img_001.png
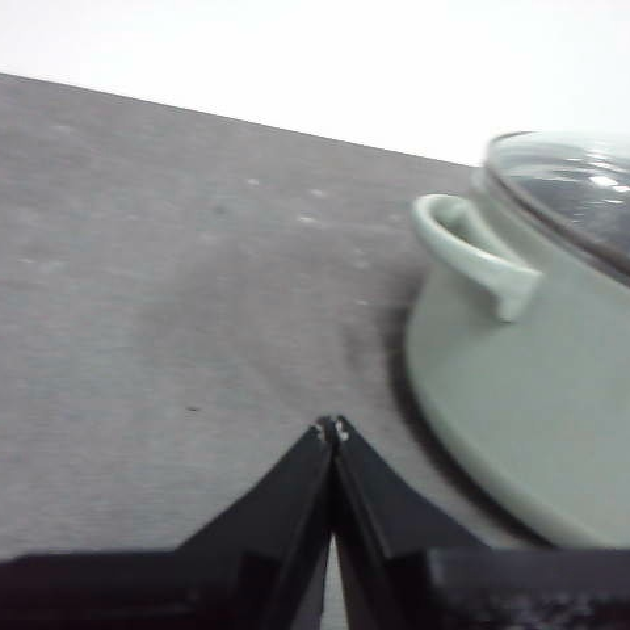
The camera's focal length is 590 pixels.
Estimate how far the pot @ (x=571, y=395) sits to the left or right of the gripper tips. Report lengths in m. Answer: 0.094 m right
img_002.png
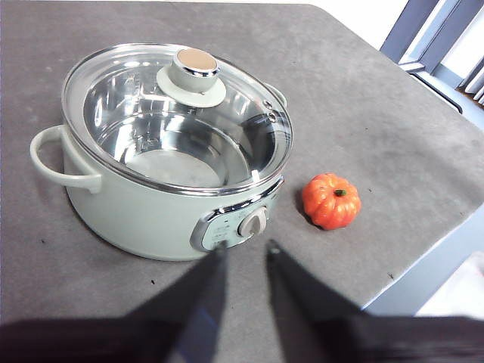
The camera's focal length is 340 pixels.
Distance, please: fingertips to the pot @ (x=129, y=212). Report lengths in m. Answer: 0.214 m
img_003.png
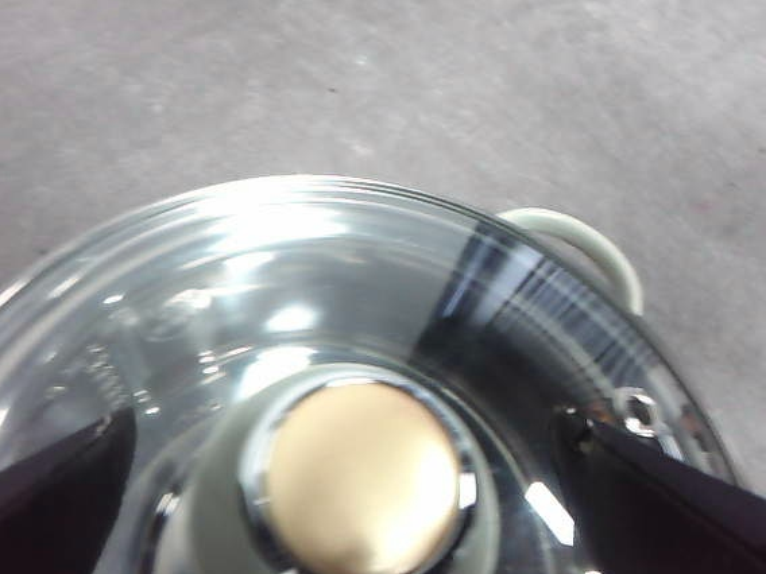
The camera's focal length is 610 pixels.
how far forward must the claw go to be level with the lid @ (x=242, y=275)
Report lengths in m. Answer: 0.098 m
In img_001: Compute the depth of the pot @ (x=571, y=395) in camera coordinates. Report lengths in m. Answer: 0.234 m
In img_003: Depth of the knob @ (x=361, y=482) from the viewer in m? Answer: 0.123 m
